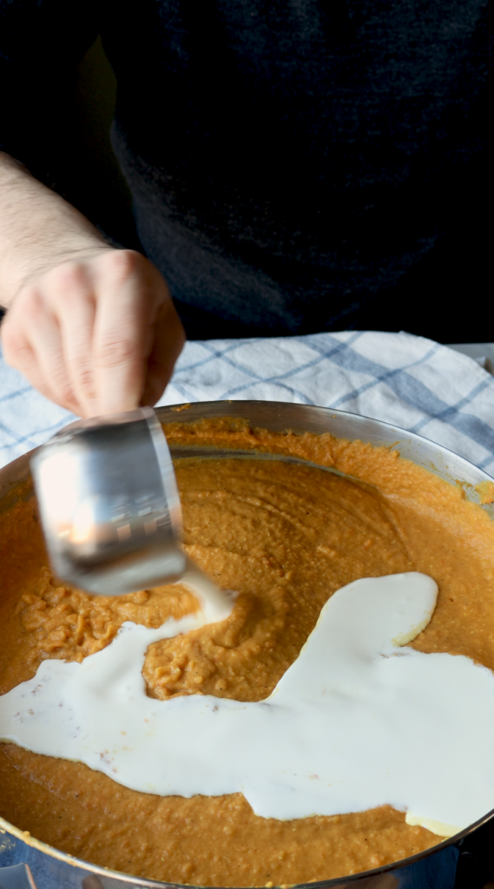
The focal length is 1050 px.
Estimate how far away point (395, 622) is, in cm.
60.1
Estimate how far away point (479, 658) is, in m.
0.57
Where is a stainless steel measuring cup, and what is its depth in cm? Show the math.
Location: (109, 503)
Opposite edges: (97, 418), (125, 592)
Span in the image = sqrt((125 - 97)^2 + (592 - 418)^2) = 176 px
Real span ≈ 8.0 cm
Depth = focal length * real span / span in the image = 1050 * 8.0 / 176 = 47.7 cm
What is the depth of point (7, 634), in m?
0.59
